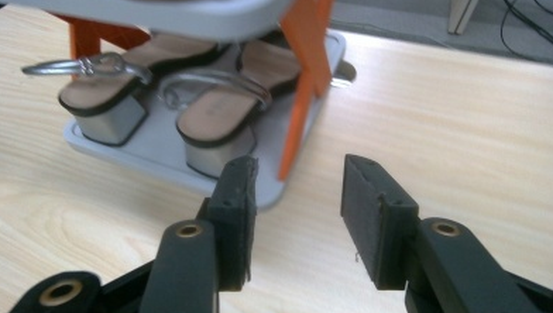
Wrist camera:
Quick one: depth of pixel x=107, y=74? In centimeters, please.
27.3
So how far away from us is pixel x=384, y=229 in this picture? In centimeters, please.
7.5
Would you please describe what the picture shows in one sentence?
The picture shows a black two-fingered gripper over a light wood-grain surface, facing a small grey rack with orange supports that holds a pair of open sandals with block heels and silvery straps.
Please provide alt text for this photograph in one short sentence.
A pair of heeled sandals rests on the lower shelf of a grey and orange rack, in front of a robotic gripper.
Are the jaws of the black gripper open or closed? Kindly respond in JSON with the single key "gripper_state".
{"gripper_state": "open"}
